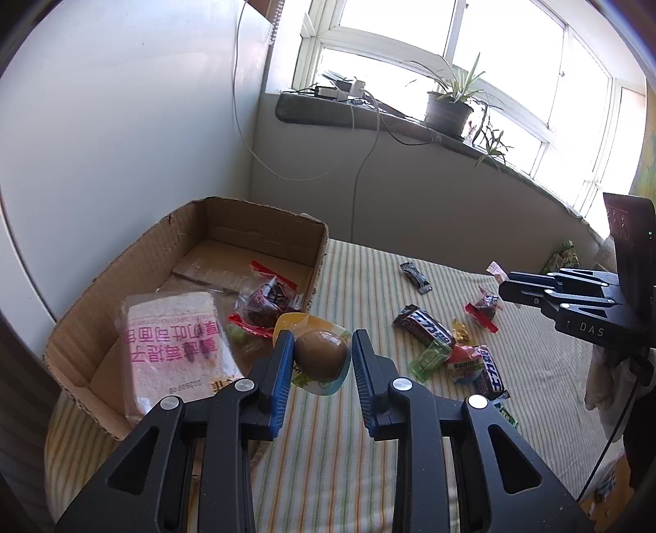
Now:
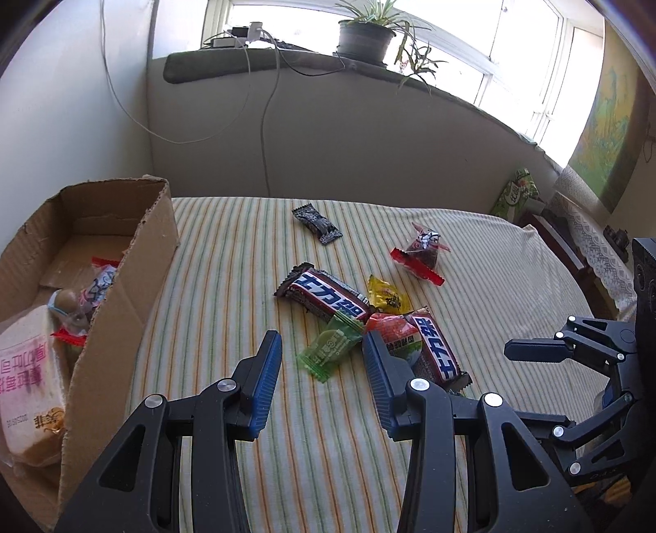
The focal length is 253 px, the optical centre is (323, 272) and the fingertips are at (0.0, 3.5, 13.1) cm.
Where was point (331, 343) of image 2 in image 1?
[431, 358]
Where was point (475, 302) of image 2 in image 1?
[516, 349]
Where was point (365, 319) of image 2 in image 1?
[451, 345]
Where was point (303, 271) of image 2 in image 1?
[414, 309]
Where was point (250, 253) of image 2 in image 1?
[373, 291]
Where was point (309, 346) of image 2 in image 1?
[415, 358]
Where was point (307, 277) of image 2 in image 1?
[417, 314]
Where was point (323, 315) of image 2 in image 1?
[425, 340]
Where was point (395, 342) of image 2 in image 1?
[468, 361]
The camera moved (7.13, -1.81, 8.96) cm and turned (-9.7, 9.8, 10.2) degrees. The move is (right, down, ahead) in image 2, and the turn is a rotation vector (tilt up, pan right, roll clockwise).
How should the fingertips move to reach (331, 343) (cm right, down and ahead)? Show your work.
Match in image 1: (431, 358)
Lens distortion: too large to triangulate
Estimated depth: about 16.1 cm
Right of the camera: about 0.6 cm
Down from the camera: about 4.7 cm
From the fingertips = (right, down, depth) - fingertips = (0.6, 4.7, 16.1) - (0.0, 3.5, 13.1) = (0.6, 1.2, 3.0) cm
Between the fingers? no
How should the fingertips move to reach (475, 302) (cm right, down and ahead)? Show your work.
Match in image 1: (516, 349)
Lens distortion: too large to triangulate
Estimated depth: about 22.8 cm
Right of the camera: about 15.9 cm
Down from the camera: about 3.2 cm
From the fingertips = (right, down, depth) - fingertips = (15.9, 3.2, 22.8) - (0.0, 3.5, 13.1) = (15.9, -0.3, 9.7) cm
Between the fingers? no
